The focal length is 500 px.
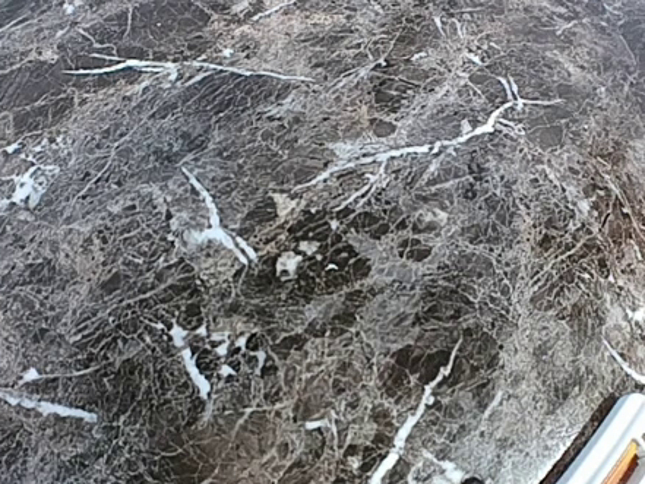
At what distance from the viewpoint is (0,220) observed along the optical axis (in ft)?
0.804

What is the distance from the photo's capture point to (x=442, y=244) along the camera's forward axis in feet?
0.909

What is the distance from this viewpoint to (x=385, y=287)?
0.856 ft

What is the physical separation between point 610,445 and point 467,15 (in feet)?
1.099

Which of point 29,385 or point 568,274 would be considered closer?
point 29,385

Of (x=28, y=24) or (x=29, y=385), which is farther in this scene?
(x=28, y=24)

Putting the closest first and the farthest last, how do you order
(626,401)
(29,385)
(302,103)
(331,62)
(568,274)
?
1. (29,385)
2. (626,401)
3. (568,274)
4. (302,103)
5. (331,62)

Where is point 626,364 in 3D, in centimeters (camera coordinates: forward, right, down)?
(26.0, 18.5, 7.2)

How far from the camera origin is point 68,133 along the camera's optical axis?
27.6cm

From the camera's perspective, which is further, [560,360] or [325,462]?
[560,360]

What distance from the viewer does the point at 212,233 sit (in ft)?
0.853

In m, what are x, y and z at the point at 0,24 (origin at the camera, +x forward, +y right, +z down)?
(0.315, -0.252, -0.177)

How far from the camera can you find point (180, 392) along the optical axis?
0.221 meters

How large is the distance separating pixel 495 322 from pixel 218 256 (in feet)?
0.500

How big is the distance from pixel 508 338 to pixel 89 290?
0.223 m

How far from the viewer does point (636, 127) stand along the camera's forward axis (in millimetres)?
355

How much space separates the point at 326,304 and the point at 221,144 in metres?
0.114

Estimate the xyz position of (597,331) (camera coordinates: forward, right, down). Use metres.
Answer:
(0.267, 0.165, 0.052)

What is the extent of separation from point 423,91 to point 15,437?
322 mm

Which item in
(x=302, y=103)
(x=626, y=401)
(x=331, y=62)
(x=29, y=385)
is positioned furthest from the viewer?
(x=331, y=62)

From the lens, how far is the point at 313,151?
0.960 ft

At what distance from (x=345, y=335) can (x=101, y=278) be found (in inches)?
5.04

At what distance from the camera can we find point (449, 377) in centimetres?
24.3
